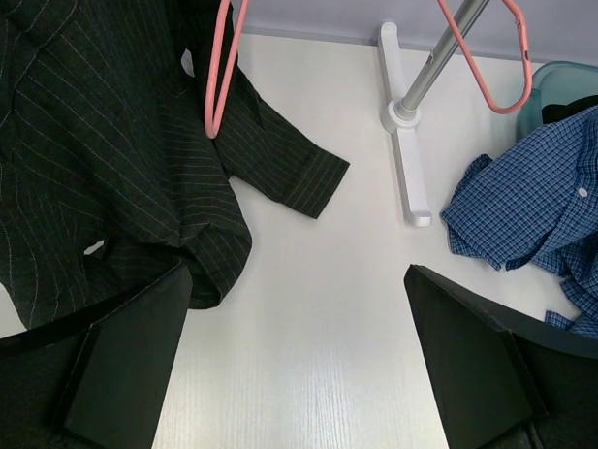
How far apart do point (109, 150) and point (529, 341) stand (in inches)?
10.52

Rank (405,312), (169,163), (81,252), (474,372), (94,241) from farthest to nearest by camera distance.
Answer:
(405,312), (169,163), (94,241), (81,252), (474,372)

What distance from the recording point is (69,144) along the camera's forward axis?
245 mm

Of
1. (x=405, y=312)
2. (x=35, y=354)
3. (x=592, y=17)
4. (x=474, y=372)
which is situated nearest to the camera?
(x=35, y=354)

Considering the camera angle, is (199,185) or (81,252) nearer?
(81,252)

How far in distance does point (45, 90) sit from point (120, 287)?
0.580 feet

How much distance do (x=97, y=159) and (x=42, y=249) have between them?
0.075 m

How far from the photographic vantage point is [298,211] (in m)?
0.527

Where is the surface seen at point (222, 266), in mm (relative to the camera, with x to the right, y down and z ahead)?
(-86, 47, 429)

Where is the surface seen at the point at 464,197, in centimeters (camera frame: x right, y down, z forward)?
(23.8, -3.9, 53.8)

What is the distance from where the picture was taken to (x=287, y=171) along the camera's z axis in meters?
0.541

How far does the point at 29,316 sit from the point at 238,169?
32.1 cm

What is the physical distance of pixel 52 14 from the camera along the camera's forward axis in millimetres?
213

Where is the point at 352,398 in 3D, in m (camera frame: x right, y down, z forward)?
(0.065, 0.210, 0.452)

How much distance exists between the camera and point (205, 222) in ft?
1.229

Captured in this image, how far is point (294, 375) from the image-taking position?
45.2 cm

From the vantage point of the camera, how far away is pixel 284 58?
0.622m

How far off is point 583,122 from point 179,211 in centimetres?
55.5

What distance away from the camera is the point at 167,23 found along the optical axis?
0.419 m

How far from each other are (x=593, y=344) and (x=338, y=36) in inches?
27.17

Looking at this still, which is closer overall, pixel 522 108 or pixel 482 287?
pixel 482 287

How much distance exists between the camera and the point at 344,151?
0.574 metres

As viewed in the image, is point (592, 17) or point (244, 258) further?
point (592, 17)
